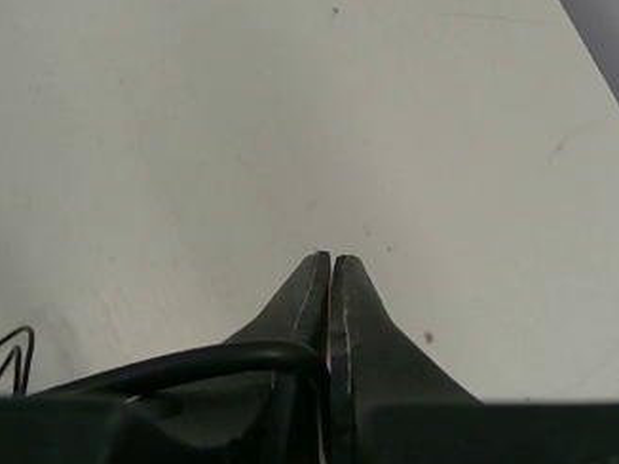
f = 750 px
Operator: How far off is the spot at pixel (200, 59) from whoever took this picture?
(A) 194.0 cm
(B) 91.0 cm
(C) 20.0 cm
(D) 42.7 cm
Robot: D
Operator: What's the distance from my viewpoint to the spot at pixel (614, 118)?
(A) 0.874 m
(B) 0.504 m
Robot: B
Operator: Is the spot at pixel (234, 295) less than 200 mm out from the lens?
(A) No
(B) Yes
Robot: A
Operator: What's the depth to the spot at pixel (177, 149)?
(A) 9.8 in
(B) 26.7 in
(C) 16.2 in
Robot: C
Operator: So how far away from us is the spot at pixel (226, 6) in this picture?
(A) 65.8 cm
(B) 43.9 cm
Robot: B
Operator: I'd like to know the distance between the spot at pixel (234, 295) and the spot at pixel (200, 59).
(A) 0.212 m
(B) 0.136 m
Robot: B
